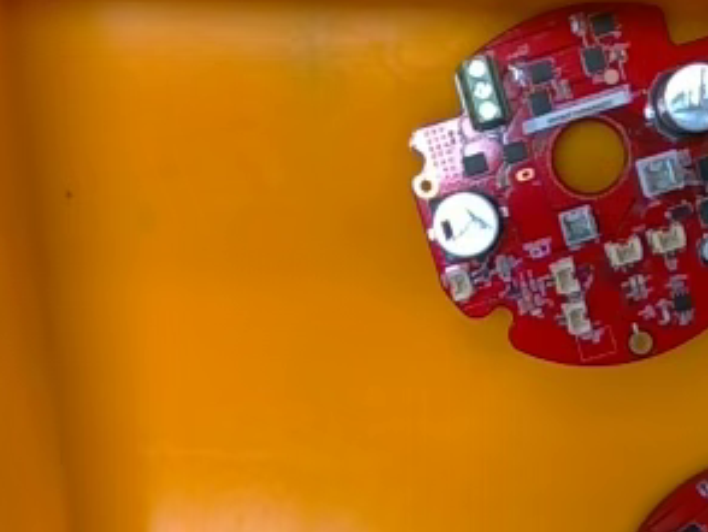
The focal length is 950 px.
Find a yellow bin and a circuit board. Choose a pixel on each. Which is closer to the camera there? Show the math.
Yellow bin: at (189, 400), depth ≈ 27.5 cm
Circuit board: at (699, 150), depth ≈ 23.7 cm
Depths: 23.7 < 27.5
Closer to the camera: circuit board
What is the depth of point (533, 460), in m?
0.28
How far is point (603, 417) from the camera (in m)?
0.27
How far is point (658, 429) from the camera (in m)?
0.27
